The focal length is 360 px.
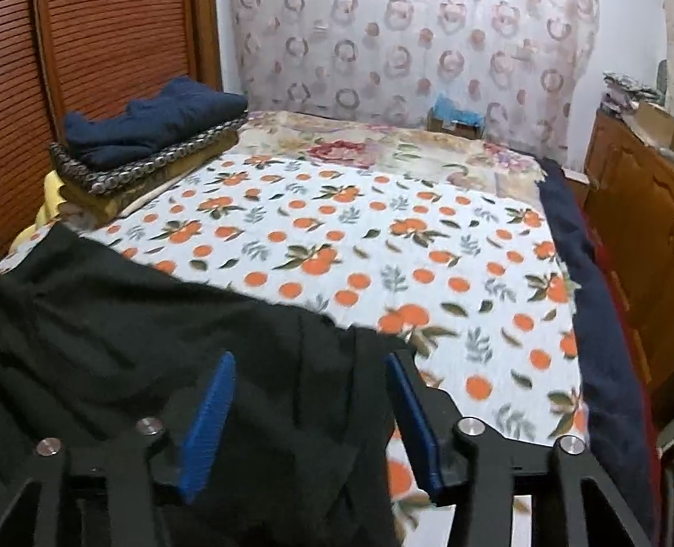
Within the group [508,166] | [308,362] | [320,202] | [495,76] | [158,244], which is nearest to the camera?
[308,362]

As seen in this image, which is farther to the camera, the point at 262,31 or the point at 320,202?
the point at 262,31

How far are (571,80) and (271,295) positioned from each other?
2.03 meters

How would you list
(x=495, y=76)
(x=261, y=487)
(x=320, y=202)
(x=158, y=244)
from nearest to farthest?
(x=261, y=487) → (x=158, y=244) → (x=320, y=202) → (x=495, y=76)

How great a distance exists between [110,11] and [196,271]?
1027 millimetres

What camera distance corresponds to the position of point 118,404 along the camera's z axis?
184mm

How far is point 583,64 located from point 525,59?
0.35m

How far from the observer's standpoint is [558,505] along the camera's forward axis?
0.170 ft

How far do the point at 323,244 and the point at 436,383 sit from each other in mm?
163

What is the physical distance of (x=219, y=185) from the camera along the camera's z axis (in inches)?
16.46

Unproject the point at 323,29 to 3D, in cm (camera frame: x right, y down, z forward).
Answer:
(-5.2, -136.7, 169.6)

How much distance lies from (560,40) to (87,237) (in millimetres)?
2110

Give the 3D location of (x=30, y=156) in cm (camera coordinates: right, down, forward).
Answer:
(-79.9, -30.7, 65.6)

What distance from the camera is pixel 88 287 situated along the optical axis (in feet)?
0.87

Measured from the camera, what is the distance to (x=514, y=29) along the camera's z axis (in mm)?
1390

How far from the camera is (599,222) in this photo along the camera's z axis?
150.0 centimetres

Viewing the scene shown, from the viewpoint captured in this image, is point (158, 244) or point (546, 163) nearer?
point (158, 244)

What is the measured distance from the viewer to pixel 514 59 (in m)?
1.49

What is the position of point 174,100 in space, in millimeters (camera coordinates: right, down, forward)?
(-214, -232, 408)

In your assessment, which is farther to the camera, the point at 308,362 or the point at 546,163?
the point at 546,163

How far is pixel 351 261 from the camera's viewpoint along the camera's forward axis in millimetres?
311

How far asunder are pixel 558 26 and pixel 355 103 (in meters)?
1.28

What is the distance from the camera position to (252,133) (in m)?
1.25
